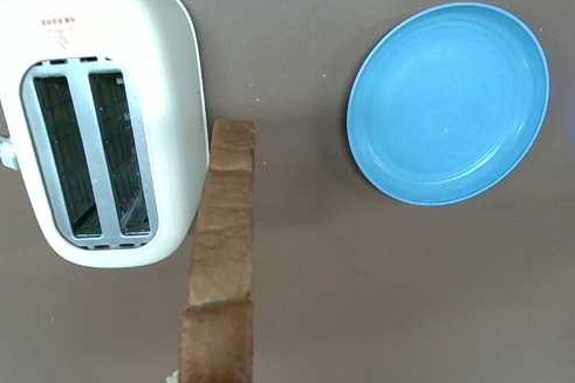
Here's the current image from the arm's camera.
Taking max over x of the image's centre point and the toaster, which would be picked, the object or the centre?
=> the centre
If the camera had to dodge the toaster, which way should it dodge, left or right?
=> right
Would cropping away the right half of this picture keep the blue plate at column 446, row 103 in view?
=> no
